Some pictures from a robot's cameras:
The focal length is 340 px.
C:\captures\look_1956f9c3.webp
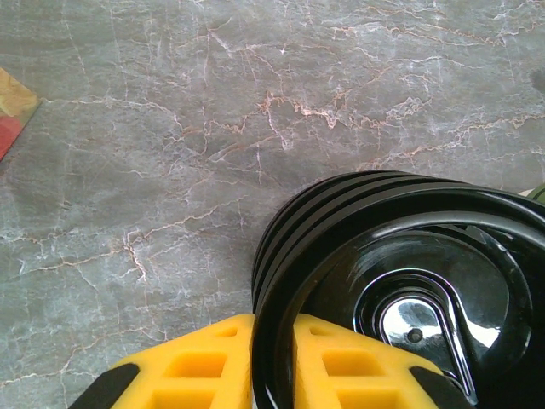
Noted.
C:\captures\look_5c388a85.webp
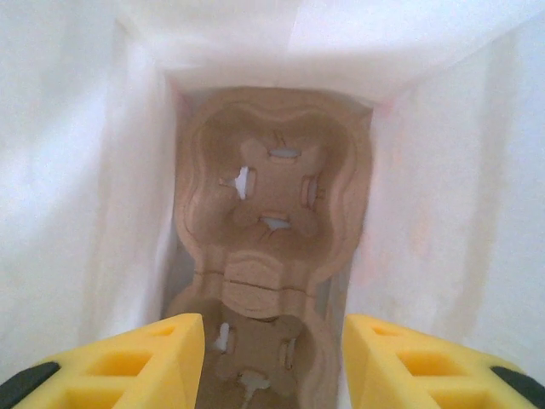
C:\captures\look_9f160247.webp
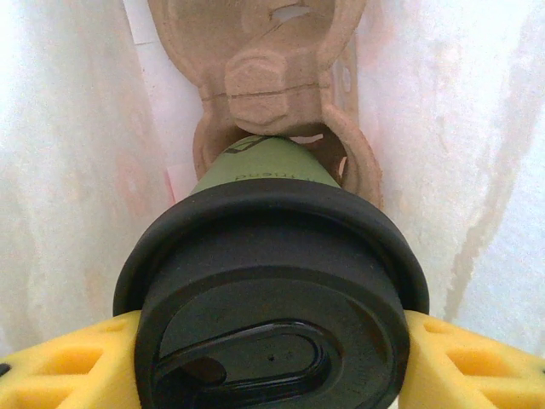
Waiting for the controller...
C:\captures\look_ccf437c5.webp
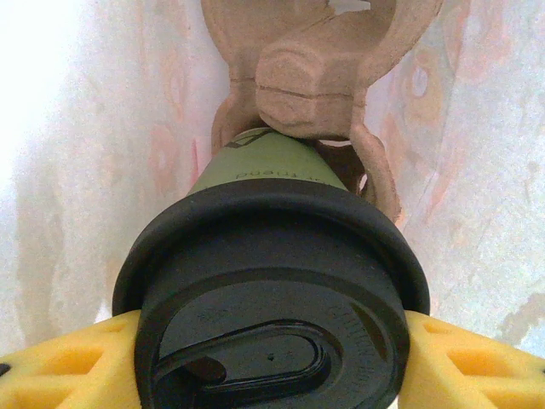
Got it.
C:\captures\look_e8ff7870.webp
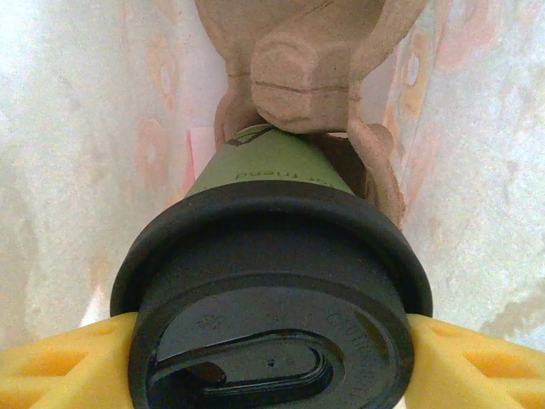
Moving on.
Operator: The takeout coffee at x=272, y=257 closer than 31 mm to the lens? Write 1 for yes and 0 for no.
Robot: 0
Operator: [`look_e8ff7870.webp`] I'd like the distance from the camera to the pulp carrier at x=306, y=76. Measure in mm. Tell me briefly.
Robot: It's roughly 113 mm from the lens.
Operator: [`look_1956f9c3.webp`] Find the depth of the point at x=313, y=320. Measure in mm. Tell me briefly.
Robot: About 84 mm from the camera.
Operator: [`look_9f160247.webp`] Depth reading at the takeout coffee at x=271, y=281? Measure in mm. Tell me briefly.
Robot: I'd estimate 67 mm.
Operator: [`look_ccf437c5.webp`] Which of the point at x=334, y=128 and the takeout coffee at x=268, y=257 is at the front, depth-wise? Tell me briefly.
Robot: Should be the takeout coffee at x=268, y=257.
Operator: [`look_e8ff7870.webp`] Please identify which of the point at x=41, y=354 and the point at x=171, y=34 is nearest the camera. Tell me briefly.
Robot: It's the point at x=41, y=354.
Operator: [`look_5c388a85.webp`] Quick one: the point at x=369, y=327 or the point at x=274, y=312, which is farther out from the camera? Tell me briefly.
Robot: The point at x=274, y=312 lies farther out.
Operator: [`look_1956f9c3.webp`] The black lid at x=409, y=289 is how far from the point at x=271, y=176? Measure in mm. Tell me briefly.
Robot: Around 79 mm, point to point.
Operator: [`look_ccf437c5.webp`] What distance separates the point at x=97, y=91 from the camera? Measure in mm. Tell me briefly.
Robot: 184 mm.
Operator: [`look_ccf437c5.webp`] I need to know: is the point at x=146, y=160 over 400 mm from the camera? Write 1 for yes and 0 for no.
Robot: 0
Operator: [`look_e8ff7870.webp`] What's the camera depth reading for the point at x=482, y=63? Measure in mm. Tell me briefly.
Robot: 169 mm from the camera.
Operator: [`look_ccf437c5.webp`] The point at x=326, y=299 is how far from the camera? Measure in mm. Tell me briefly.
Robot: The depth is 71 mm.
